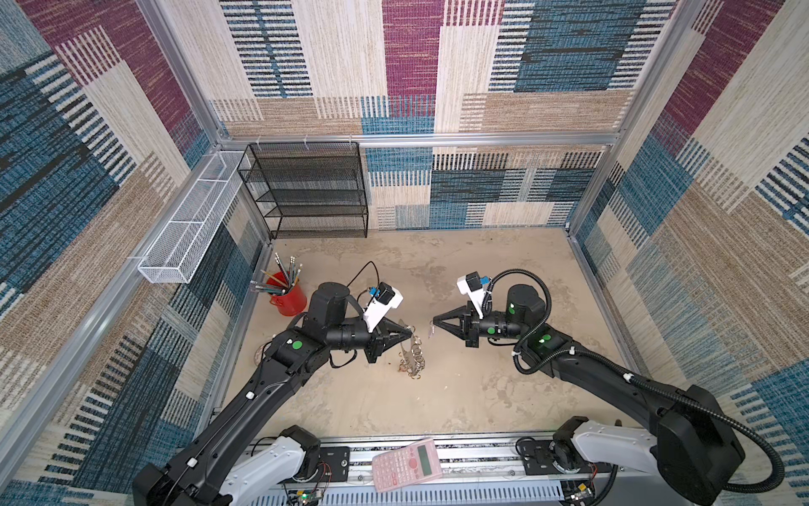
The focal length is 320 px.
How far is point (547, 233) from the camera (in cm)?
124.3
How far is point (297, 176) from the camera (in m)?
1.082
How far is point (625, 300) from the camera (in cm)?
98.7
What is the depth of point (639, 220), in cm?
91.2
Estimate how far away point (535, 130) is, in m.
0.961
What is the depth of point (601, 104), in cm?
90.4
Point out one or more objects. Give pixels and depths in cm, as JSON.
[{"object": "black wire mesh shelf", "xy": [317, 189], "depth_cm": 111.5}, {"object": "white wire mesh basket", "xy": [171, 256], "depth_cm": 71.3}, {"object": "red pencil cup", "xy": [289, 300], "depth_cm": 93.8}, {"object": "pink calculator", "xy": [418, 463], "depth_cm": 73.9}]
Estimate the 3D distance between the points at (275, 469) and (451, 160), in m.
0.927
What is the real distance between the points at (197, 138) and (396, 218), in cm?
65.9
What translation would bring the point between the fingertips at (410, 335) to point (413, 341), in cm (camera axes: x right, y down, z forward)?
0.7, 1.1, -1.0
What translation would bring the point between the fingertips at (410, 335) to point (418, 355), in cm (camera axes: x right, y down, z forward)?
1.6, 4.3, -0.2
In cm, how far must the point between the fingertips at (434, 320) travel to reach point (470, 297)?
10.7
